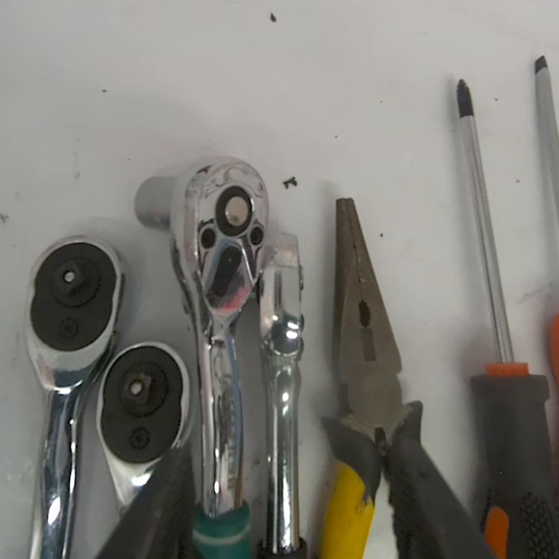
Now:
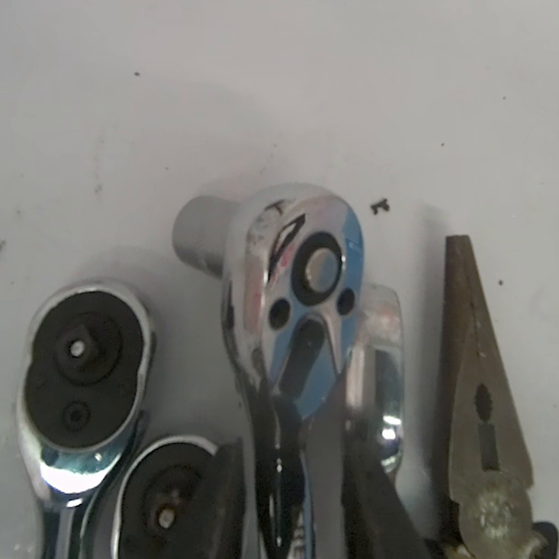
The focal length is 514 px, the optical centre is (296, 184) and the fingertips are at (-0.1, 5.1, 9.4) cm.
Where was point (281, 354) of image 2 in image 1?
[210, 270]
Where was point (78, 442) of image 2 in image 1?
[70, 346]
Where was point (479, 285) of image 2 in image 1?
[360, 232]
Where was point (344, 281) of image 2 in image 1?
[254, 221]
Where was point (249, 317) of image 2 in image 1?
[188, 248]
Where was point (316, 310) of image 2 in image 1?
[234, 239]
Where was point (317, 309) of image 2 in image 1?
[235, 239]
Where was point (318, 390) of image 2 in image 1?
[238, 294]
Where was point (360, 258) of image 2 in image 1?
[266, 206]
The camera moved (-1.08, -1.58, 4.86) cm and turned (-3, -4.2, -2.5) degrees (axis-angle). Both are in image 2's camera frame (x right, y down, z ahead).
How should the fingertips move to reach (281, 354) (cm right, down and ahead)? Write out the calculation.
In image 1: (210, 270)
Lens distortion: small
Without the rotation = (210, 270) rotated by (3, 4.2, 2.5) degrees = (246, 239)
Parallax in y = 239 - 354 = -115 px
Pixels from centre = 239 - 184 = 55 px
Depth = (focal length × move down - pixels from centre × move ahead) / parallax = (514 × (-1.58) - 55 × 4.86) / (-115) = (-812.12 - 267.3) / (-115) = -1079.42 / (-115) = 9.4 cm
Right of the camera ≈ -0.3 cm
Down from the camera ≈ 2.9 cm
From the fingertips = (right, down, depth) - fingertips = (-0.3, 2.9, 9.4) - (-0.1, 5.1, 9.4) = (-0.2, -2.2, 0.0) cm
Between the fingers? no
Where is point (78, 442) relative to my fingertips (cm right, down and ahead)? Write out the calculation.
In image 1: (70, 346)
Lens distortion: small
Without the rotation = (70, 346) rotated by (3, 4.2, 2.5) degrees = (111, 304)
Parallax in y = 304 - 442 = -138 px
Pixels from centre = 304 - 184 = 120 px
Depth = (focal length × move down - pixels from centre × move ahead) / parallax = (514 × (-1.58) - 120 × 4.86) / (-138) = (-812.12 - 583.2) / (-138) = -1395.32 / (-138) = 10.1 cm
Right of the camera ≈ -4.3 cm
Down from the camera ≈ 4.8 cm
From the fingertips = (right, down, depth) - fingertips = (-4.3, 4.8, 10.1) - (-0.1, 5.1, 9.4) = (-4.2, -0.3, 0.7) cm
Between the fingers? maybe
